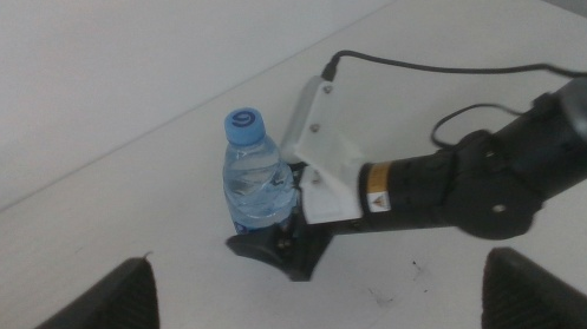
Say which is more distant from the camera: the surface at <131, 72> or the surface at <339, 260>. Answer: surface at <131, 72>
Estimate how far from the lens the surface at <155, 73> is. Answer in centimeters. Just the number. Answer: 64.4
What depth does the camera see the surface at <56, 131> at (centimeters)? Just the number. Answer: 61.1
